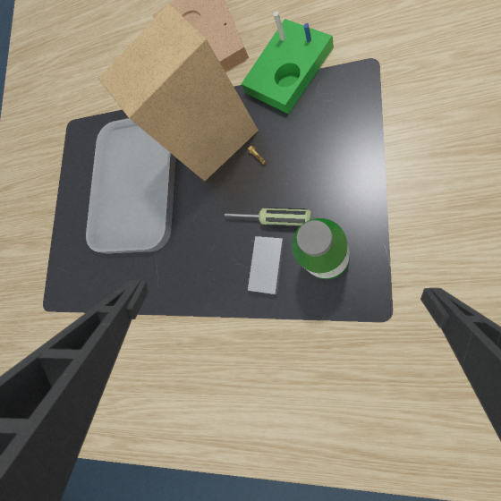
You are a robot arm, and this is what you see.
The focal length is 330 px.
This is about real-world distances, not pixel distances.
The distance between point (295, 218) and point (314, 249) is 11.1 cm.
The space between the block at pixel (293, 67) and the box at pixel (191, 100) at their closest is 2.4 cm.
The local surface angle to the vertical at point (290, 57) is 90°.
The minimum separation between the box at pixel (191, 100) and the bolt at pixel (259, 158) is 1.4 cm.
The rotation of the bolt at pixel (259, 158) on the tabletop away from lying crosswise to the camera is 52°.
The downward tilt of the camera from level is 69°.
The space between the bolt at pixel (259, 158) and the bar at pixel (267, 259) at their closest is 9.8 cm.
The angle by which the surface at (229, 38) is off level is 0°.
